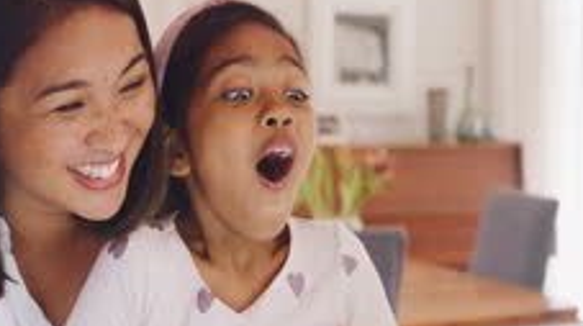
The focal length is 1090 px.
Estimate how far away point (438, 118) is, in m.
5.203
